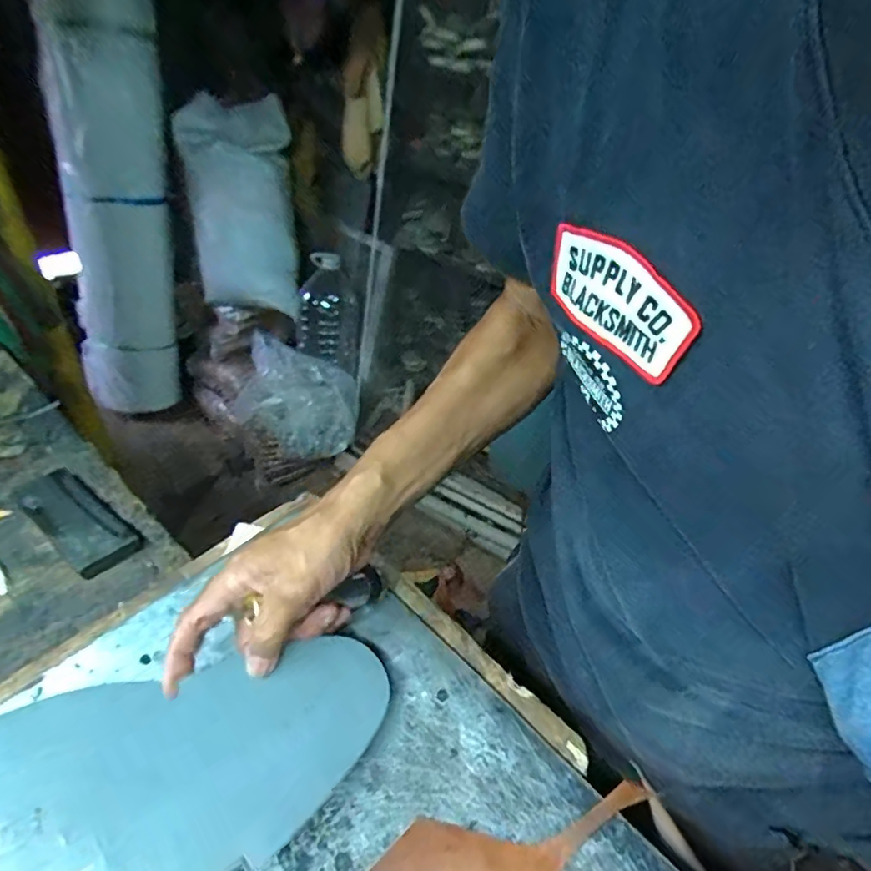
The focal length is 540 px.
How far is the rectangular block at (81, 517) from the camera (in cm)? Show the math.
Edge pixels: (37, 477), (118, 564)
True size ≈ 11.2 cm
Size in pixels = √((118 − 37)² + (564 − 477)²) = 119 px
Depth = focal length × true size ÷ size in pixels = 540 × 11.2 ÷ 119 = 50.8 cm
